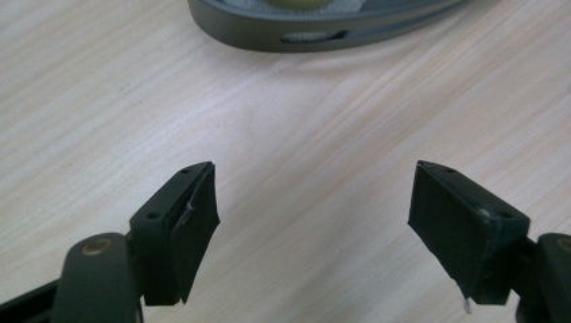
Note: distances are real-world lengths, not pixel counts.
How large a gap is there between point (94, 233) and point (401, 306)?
0.581 ft

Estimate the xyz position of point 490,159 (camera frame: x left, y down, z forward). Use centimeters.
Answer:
(-12.4, -0.1, 17.6)

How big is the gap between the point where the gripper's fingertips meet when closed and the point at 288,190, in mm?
50

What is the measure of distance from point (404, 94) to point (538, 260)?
12.3 centimetres

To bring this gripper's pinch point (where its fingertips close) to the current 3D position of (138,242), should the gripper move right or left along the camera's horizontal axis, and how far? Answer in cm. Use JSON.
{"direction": "left", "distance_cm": 4.3}

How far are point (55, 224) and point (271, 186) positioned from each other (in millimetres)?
112

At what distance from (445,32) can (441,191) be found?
0.424ft

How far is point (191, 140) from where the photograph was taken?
0.15m

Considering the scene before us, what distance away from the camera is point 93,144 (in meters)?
0.15

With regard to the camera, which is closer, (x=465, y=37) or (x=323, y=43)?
(x=323, y=43)

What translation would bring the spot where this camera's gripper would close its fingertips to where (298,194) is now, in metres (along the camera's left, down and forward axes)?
(0.003, 0.011, 0.050)

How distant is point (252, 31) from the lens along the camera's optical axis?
0.14 m

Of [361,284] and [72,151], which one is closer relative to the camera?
[72,151]

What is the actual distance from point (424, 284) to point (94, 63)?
0.22 metres

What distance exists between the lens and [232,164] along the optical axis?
0.519ft

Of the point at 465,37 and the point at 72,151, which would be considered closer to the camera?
the point at 72,151

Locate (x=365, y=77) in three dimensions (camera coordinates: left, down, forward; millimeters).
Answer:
(-45, -48, 165)

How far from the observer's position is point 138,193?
0.501 feet

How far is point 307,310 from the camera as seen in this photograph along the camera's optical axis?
0.17 m

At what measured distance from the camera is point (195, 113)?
0.508 feet

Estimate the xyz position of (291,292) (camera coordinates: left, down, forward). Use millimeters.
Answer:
(-3, 74, 166)

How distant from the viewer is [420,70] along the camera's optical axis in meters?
0.17

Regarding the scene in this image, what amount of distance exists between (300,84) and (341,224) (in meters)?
0.08

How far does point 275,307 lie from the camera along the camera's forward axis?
0.17 m

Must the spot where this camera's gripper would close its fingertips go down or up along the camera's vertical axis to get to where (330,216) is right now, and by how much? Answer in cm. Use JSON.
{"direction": "down", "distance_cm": 2.3}
